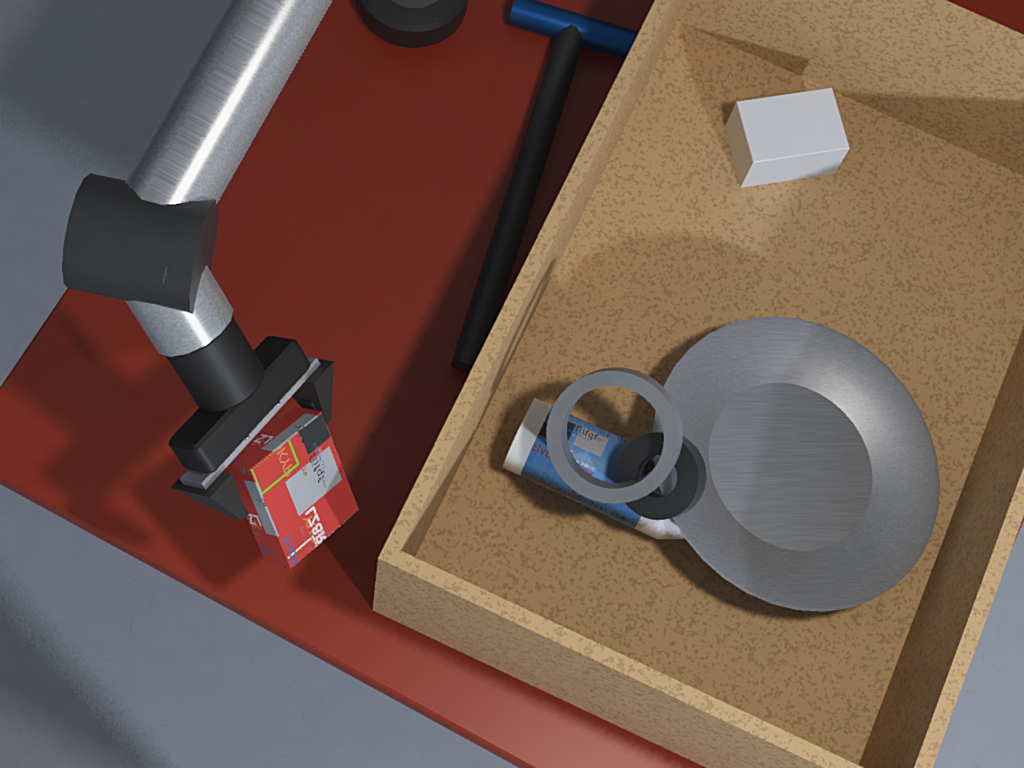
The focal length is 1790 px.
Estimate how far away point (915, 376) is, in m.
1.483
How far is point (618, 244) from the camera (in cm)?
149.6
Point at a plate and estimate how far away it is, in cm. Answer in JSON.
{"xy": [803, 464], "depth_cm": 140.8}
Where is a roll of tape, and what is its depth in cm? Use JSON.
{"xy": [577, 472], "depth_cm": 131.6}
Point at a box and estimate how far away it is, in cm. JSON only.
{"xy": [293, 487], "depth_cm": 123.6}
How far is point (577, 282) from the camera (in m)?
1.481
